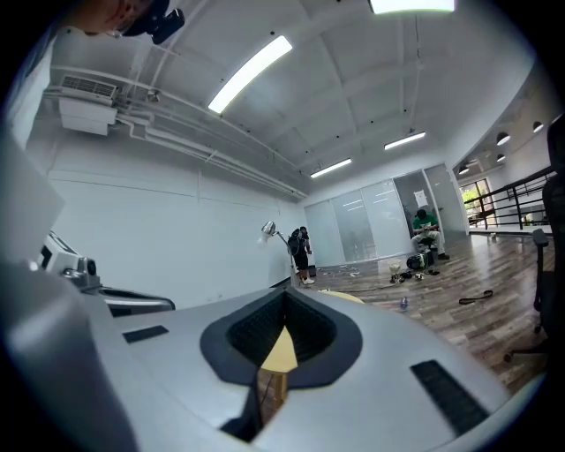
Estimate how far from the lens the spot at 177,297 is.
A) 160 cm
B) 110 cm
C) 235 cm
D) 344 cm
=> A
Estimate the camera's range to the spot at 221,127.
A) 252 cm
B) 1488 cm
C) 456 cm
D) 823 cm
=> A
For this image, determine the depth of the spot at 357,235.
A) 780 cm
B) 422 cm
=> B
Is the camera closer to the spot at 378,245 than to the spot at 226,220?
A) No
B) Yes
=> A
How much distance lies between the spot at 221,127 and the spot at 214,208, point to point?
A) 350 cm
B) 190 cm
=> B
Is the spot at 319,110 less than 99 cm from the camera?
A) Yes
B) No
=> B
What's the distance to the spot at 214,208 from the camera position?
A) 147 cm
B) 260 cm
=> B
Next, the distance between the spot at 319,110 and the spot at 226,220.
A) 1510 cm
B) 3267 cm
C) 698 cm
D) 323 cm
=> D
